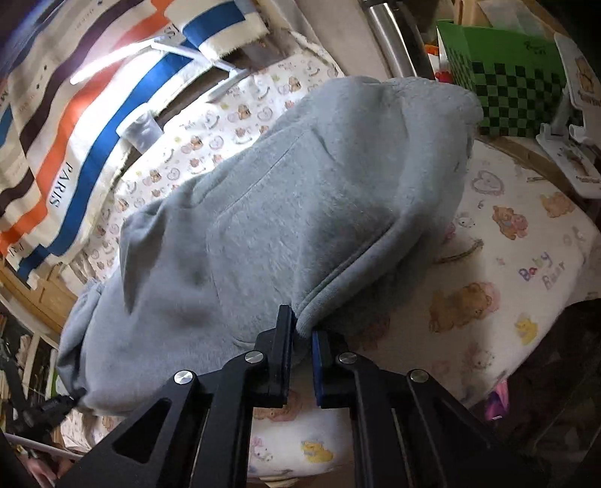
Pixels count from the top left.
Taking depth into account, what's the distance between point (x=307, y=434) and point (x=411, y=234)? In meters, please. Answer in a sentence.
Taking depth into account, point (x=307, y=434) and point (x=411, y=234) are 0.119 m apart.

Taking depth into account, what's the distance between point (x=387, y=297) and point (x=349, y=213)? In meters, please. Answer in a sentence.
Taking depth into account, point (x=387, y=297) and point (x=349, y=213) are 0.054 m apart.

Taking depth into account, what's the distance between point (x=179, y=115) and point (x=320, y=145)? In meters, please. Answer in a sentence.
Taking depth into account, point (x=179, y=115) and point (x=320, y=145) are 0.508 m apart.

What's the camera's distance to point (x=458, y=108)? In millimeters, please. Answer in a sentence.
The depth of point (x=458, y=108) is 105 mm.

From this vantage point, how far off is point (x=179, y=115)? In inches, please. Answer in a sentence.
Point (x=179, y=115) appears at a camera distance of 17.4 in.

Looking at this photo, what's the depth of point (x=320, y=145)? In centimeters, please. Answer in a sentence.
The range from the camera to point (x=320, y=145) is 14.8 cm.

